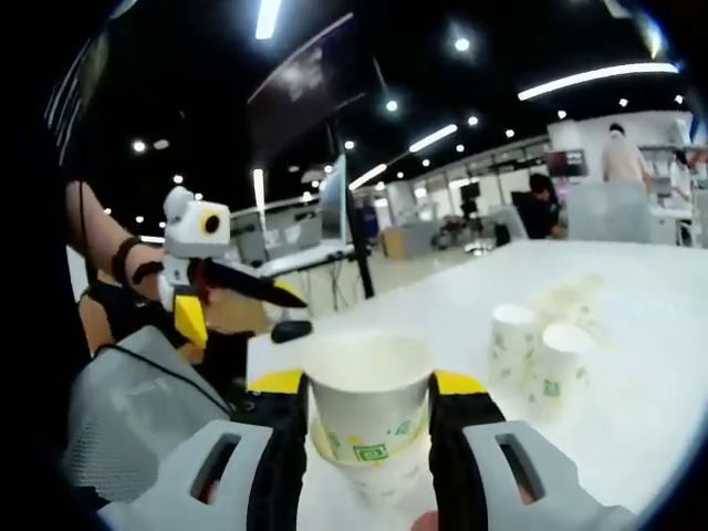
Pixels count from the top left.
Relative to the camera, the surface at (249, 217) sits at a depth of 5282 mm.
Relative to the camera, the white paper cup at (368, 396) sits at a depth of 83 mm.
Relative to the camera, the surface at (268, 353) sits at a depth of 418 mm.
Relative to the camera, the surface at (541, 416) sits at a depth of 134 mm.
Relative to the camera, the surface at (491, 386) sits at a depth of 214 mm.
